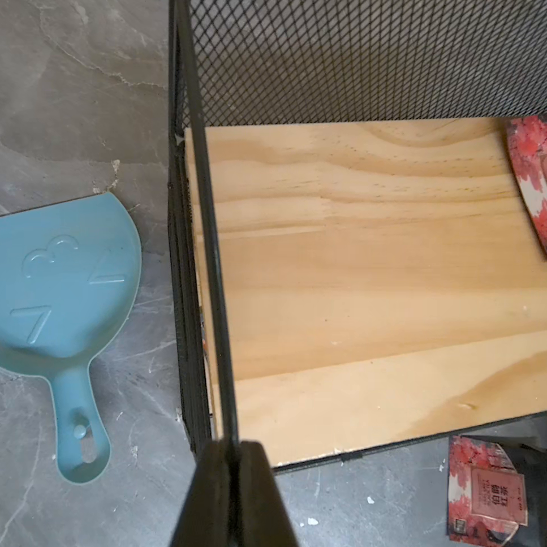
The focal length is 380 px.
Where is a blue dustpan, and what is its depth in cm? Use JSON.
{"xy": [44, 266], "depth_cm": 31.8}
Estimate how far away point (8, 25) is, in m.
0.36
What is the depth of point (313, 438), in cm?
15.7
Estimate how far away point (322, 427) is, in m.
0.16
